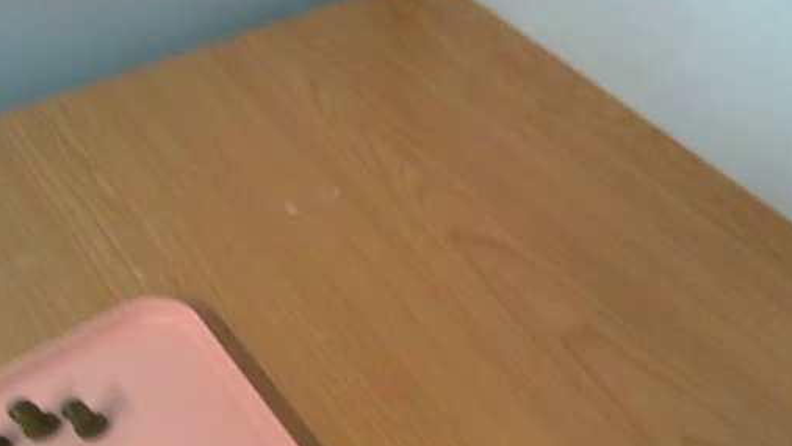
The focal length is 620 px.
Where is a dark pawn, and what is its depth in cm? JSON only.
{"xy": [36, 421], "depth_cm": 31.2}
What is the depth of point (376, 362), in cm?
36.4
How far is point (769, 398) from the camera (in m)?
0.363
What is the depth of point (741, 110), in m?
0.438
